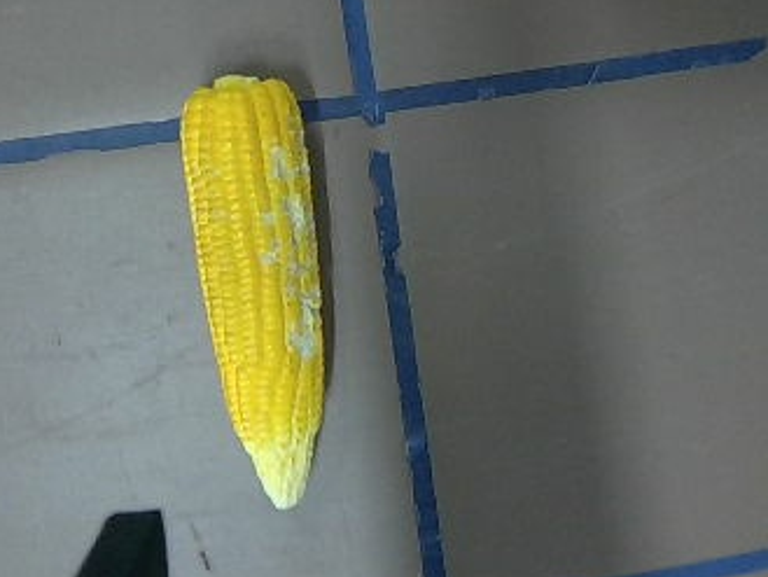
Question: left or right of the gripper, the corn at (246, 162)?
Answer: Left.

Question: How far in the gripper's pointing direction does the corn at (246, 162) lie beyond the fingertips?
Answer: Roughly 29 centimetres.

